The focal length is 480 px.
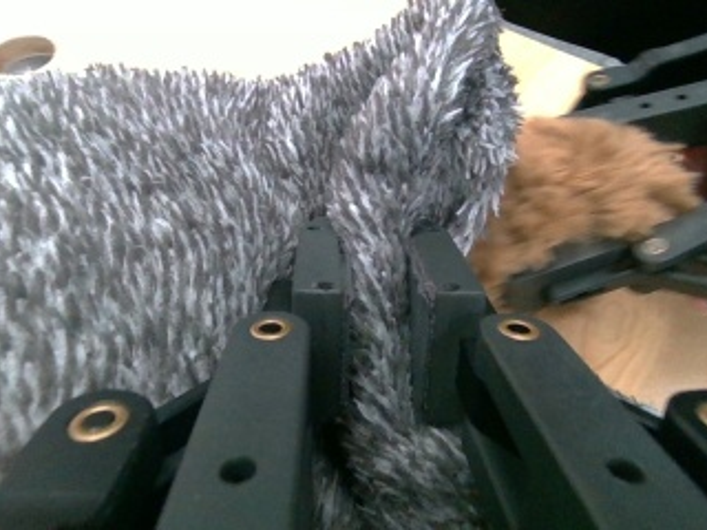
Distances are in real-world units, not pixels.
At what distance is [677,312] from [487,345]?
22.2 cm

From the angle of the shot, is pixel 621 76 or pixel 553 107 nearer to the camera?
pixel 621 76

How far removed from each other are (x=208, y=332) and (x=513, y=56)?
1.097ft

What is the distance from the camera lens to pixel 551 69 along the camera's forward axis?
1.144 ft

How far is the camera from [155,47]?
0.34 m

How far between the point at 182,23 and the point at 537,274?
338 millimetres

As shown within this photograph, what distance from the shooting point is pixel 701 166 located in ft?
0.55

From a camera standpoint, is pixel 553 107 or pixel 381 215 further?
pixel 553 107

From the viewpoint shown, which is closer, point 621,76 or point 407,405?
point 407,405

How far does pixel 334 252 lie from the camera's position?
9.6cm

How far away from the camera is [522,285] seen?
152mm

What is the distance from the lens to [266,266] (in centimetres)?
12.2

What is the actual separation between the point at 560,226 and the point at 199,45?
30.2cm

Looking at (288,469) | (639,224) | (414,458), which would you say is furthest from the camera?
(639,224)

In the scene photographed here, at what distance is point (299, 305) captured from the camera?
8.4 centimetres

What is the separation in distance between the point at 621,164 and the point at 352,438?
118 mm

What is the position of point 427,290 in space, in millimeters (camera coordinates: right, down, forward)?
(13, 5, 86)

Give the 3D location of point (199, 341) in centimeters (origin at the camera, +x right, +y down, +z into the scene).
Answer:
(-3.5, 1.7, 10.8)

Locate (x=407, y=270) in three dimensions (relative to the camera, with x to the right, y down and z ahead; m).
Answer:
(0.011, 0.001, 0.099)

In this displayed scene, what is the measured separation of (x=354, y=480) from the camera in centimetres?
9.1

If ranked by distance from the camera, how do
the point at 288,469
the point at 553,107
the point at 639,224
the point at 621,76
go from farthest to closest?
the point at 553,107
the point at 621,76
the point at 639,224
the point at 288,469

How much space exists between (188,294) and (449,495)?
0.231 feet

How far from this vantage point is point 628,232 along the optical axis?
5.56 inches
